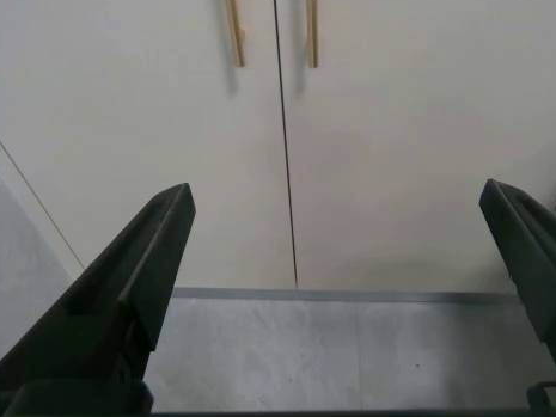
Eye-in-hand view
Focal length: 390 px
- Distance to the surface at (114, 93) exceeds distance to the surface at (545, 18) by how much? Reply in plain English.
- From the viewpoint, the surface at (114, 93) is farther than the surface at (545, 18) by approximately 11.1 centimeters.
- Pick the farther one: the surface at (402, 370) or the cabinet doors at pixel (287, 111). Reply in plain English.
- Between the cabinet doors at pixel (287, 111) and the surface at (402, 370), the one that lies farther from the camera is the surface at (402, 370).
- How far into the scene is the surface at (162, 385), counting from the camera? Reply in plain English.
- In this image, the depth of the surface at (162, 385) is roughly 78.3 centimeters.
